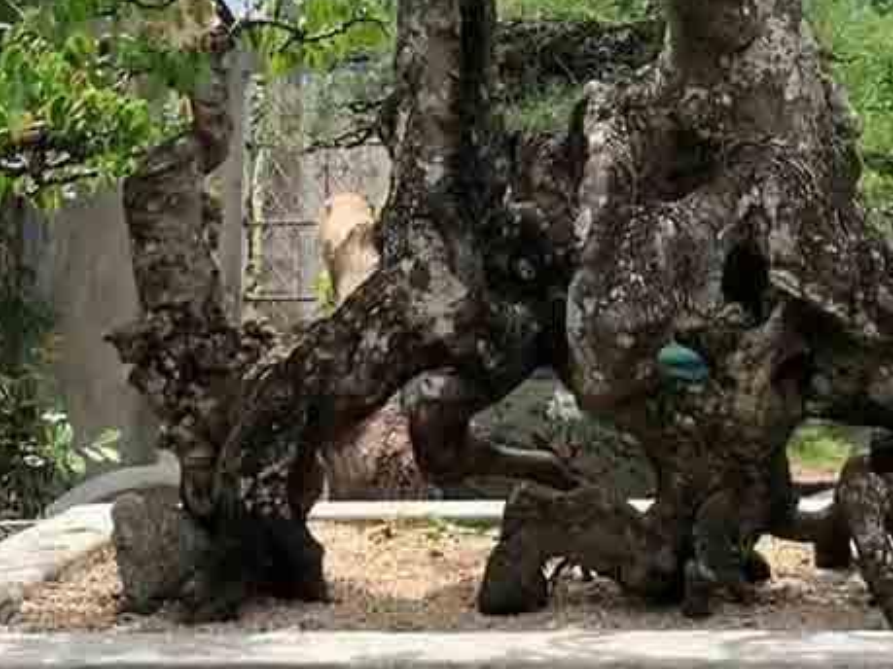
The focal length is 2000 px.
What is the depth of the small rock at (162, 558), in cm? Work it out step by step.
Opposite edges: (156, 486), (155, 612)
True span ≈ 12.8 cm
Span in pixels = √((156 − 155)² + (612 − 486)²) = 126 px
Depth = focal length × true span ÷ span in pixels = 2000 × 12.8 ÷ 126 = 203.2 cm
